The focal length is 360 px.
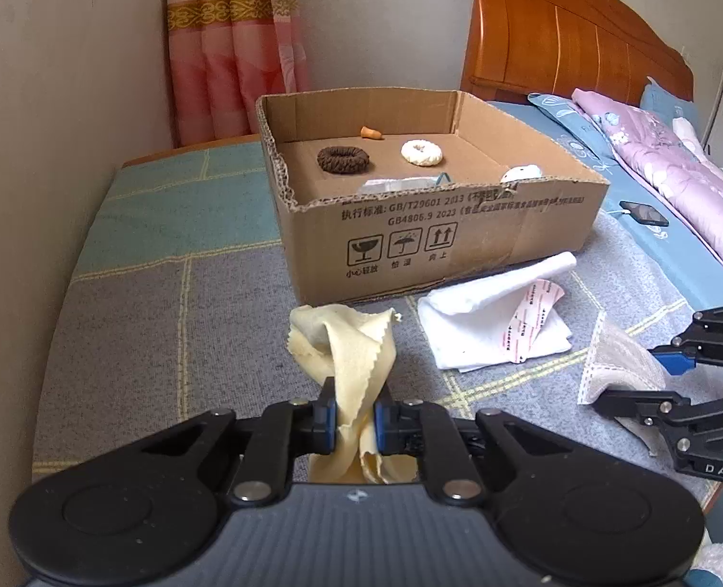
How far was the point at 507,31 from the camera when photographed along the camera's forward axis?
88.9 centimetres

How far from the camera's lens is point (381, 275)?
213 millimetres

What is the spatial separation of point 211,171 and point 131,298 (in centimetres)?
18.1

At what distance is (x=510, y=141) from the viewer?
33.1 cm

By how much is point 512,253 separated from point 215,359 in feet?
0.693

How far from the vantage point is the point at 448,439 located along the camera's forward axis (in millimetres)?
80

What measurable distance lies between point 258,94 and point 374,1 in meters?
0.615

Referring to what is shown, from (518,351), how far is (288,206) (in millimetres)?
155

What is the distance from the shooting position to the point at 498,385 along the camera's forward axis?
0.622ft

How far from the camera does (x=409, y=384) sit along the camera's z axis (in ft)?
0.617

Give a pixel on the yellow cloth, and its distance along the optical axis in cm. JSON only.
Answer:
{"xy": [346, 349], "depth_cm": 13.5}

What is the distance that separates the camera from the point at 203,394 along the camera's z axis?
0.174 metres

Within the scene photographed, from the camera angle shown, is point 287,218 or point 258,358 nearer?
point 287,218

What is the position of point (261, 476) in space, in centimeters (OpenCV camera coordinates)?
(-2.0, 3.7, 6.3)

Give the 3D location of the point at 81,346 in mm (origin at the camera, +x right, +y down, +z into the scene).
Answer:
(-188, 34, 183)

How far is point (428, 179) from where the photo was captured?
26.1 centimetres

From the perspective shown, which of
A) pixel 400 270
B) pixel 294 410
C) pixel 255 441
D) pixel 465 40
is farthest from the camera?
pixel 465 40

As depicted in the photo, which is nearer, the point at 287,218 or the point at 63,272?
the point at 287,218
